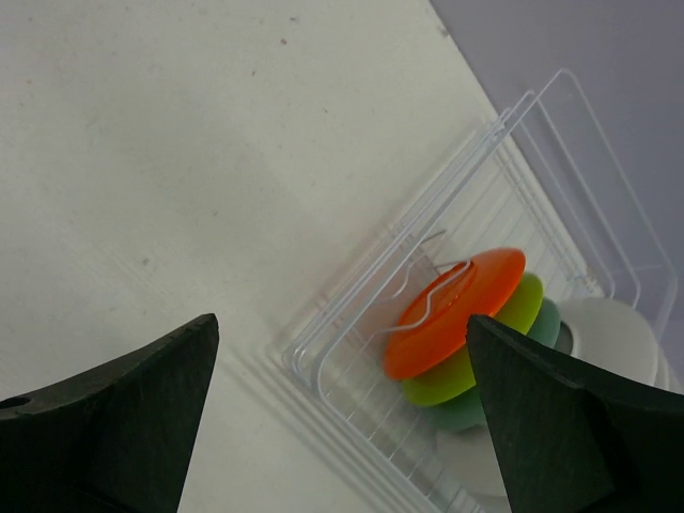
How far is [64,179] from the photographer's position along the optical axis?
27.9 cm

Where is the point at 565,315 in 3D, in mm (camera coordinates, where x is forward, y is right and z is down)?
(341, 179, 46)

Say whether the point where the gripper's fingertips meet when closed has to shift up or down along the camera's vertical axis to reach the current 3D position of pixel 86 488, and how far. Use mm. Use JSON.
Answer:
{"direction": "down", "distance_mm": 18}

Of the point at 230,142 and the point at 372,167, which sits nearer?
the point at 230,142

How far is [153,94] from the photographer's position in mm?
313

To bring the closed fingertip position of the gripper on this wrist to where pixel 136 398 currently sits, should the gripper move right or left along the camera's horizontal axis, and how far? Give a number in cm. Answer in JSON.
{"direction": "left", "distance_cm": 4.4}

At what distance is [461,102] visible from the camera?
1.613 feet

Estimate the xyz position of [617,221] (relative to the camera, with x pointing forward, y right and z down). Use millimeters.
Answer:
(529, 343, -48)

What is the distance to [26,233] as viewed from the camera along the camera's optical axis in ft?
0.868

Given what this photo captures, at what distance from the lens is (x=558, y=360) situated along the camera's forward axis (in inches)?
3.85

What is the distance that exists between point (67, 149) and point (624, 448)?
334 millimetres

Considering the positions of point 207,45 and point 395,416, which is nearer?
point 207,45

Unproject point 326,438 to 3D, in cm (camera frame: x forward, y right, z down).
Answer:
(36.0, -1.8, 15.4)

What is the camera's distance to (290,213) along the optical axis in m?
0.363

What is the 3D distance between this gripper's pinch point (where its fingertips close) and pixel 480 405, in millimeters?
202

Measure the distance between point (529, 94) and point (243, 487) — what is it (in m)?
0.498

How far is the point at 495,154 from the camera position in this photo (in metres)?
0.514

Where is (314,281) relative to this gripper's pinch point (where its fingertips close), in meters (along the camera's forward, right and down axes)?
(0.221, -0.026, -0.004)

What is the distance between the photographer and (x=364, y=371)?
386 mm

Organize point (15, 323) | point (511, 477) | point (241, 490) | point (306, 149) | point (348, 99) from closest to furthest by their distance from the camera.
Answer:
1. point (511, 477)
2. point (15, 323)
3. point (241, 490)
4. point (306, 149)
5. point (348, 99)

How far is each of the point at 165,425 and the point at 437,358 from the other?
8.20 inches

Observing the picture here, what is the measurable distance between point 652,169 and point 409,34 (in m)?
0.307

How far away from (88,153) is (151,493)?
0.869 ft

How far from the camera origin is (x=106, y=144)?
293 mm

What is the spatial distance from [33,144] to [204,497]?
0.888 feet

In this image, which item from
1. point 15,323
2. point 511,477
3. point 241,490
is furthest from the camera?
point 241,490

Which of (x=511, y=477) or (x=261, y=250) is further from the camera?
(x=261, y=250)
